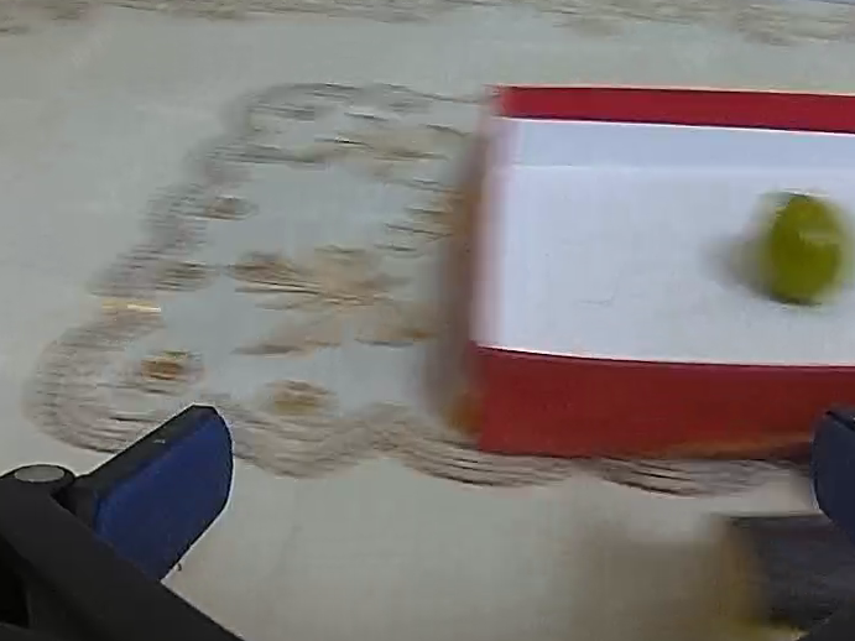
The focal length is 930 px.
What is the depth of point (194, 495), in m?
0.11
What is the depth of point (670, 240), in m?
0.34
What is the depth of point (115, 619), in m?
0.07
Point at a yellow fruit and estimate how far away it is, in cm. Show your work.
Pixel: (803, 255)
Edge pixels: (791, 302), (823, 200)
Apparent size = sqrt((823 - 791)^2 + (302 - 200)^2) = 107 px
Actual size: about 3.6 cm
Distance = focal length * actual size / apparent size = 930 * 3.6 / 107 = 31.3 cm
